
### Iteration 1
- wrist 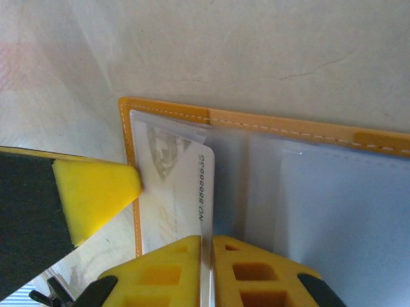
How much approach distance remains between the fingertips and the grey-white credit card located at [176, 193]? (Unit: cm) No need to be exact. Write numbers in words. two centimetres

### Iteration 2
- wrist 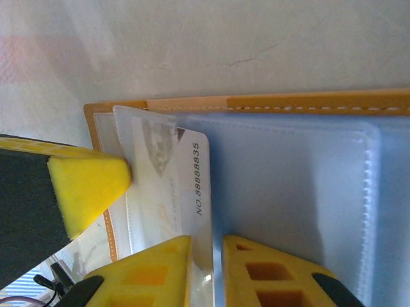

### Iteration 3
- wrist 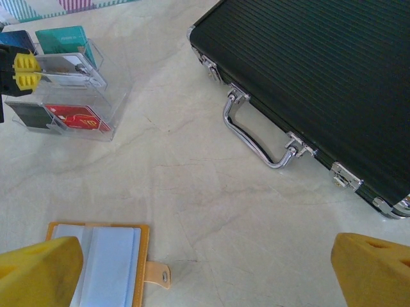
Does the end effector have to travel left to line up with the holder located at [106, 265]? yes
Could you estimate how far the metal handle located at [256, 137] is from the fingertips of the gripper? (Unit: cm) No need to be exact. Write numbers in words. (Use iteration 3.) twenty-two centimetres
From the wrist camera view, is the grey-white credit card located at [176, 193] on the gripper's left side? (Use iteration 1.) yes
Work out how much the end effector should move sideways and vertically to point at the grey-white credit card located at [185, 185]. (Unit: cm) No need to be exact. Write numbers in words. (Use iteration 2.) one centimetre left and two centimetres up
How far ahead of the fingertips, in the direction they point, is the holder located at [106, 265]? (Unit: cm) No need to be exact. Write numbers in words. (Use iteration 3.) fourteen centimetres
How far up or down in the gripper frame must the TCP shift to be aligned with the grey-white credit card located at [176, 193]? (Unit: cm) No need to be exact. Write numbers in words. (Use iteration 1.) one centimetre up
